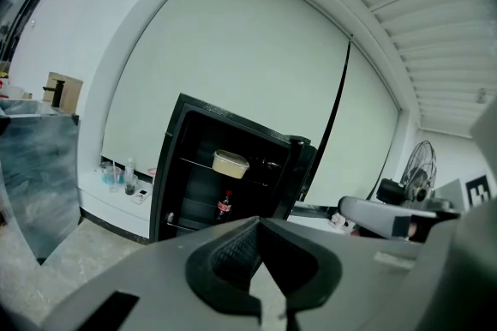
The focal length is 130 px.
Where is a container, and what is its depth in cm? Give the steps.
Location: (227, 163)
Opposite edges: (214, 159), (246, 169)
Size in pixels = sqrt((246 - 214)^2 + (169 - 159)^2) = 34 px
Physical size: about 10.6 cm
Depth = focal length * physical size / size in pixels = 130 * 10.6 / 34 = 40.5 cm
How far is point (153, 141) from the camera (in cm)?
74.2
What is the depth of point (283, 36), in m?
0.853
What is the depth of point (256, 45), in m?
0.818
